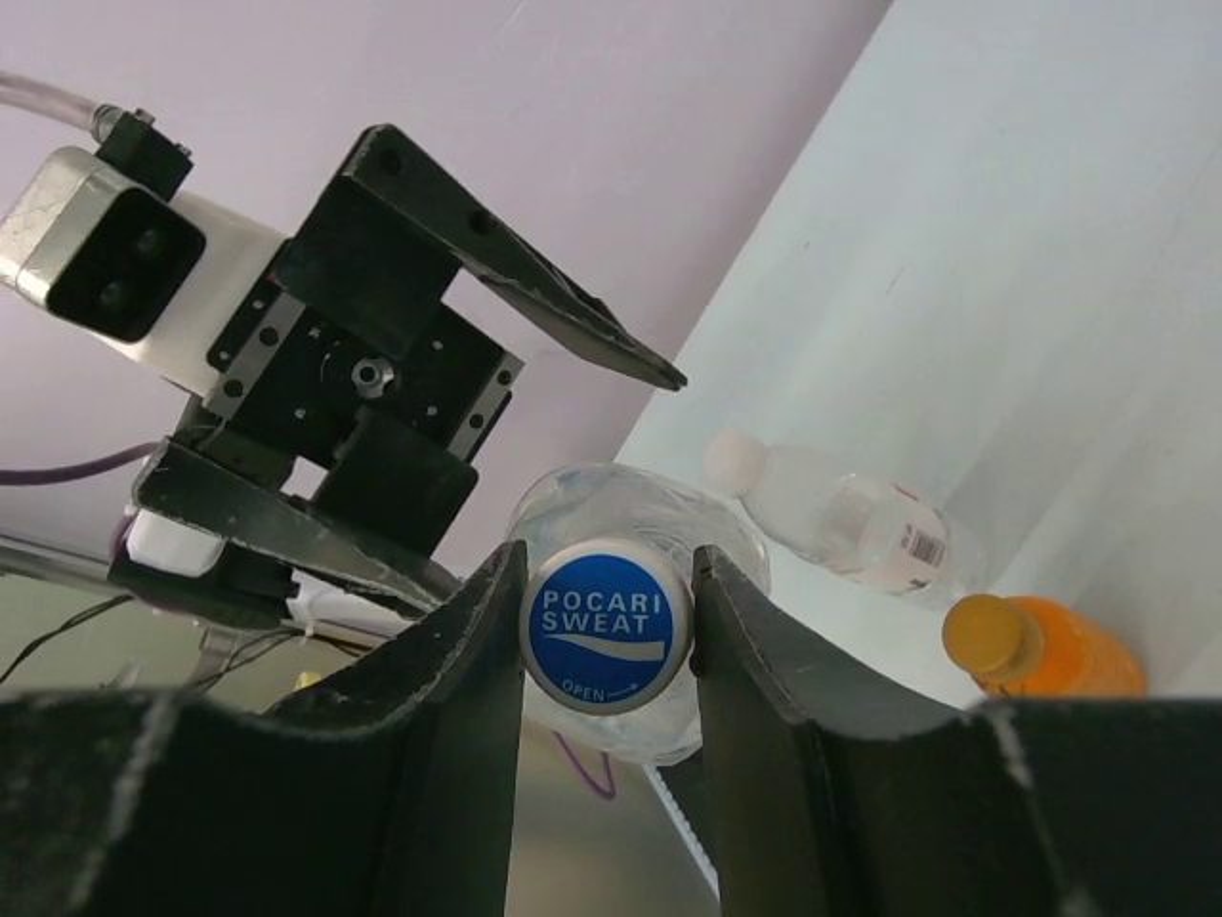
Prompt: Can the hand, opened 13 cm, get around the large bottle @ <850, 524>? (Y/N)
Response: Y

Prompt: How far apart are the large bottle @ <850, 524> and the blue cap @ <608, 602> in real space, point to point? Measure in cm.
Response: The distance is about 34 cm.

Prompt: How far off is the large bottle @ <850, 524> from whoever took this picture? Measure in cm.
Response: I'd say 42 cm.

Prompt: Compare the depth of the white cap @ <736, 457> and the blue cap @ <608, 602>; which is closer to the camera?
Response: The blue cap is nearer the lens.

